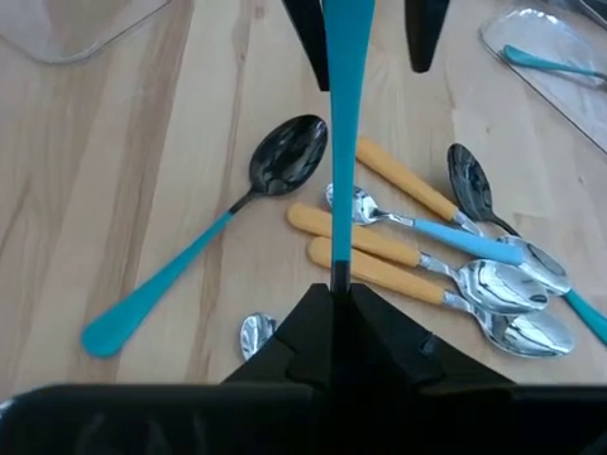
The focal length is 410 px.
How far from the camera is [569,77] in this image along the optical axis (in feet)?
1.46

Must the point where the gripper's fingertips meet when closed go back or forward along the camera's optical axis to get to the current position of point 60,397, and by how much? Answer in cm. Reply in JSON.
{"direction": "back", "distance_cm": 7.6}

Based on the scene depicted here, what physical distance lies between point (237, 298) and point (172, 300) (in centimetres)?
3.7

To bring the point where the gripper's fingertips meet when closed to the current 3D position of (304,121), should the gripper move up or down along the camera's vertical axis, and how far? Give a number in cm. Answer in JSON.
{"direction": "up", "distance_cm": 9.2}

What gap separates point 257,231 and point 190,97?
11.4 centimetres

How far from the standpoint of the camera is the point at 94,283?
8.87 inches

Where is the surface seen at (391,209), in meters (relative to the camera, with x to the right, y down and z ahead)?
(0.065, -0.014, 0.306)

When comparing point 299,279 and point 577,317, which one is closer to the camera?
point 299,279

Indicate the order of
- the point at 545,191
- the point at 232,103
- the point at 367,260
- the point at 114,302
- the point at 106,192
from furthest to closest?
the point at 545,191
the point at 232,103
the point at 367,260
the point at 106,192
the point at 114,302

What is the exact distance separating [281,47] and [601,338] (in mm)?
342

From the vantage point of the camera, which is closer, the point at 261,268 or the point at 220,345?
the point at 220,345

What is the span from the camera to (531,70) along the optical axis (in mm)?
430

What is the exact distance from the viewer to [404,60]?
1.244 ft

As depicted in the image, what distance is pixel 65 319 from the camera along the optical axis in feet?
0.70

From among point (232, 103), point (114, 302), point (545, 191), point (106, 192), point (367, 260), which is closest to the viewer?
point (114, 302)

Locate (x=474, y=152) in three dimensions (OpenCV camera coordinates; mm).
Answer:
(149, -65, 356)

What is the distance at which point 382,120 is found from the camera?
0.34 meters

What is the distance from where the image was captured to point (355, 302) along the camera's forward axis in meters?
0.09

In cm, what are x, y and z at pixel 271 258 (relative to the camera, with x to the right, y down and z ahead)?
(-2.1, 2.0, 26.2)

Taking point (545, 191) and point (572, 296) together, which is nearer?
point (572, 296)

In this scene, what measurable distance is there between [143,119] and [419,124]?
0.22 meters

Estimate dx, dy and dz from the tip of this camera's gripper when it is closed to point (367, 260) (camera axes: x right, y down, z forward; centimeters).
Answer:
(3.4, 0.3, 16.4)

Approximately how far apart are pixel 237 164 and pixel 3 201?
140 mm

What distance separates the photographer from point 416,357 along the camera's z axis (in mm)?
66

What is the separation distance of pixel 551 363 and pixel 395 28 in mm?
321

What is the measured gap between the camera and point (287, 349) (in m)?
0.07

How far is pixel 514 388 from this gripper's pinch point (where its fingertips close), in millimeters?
74
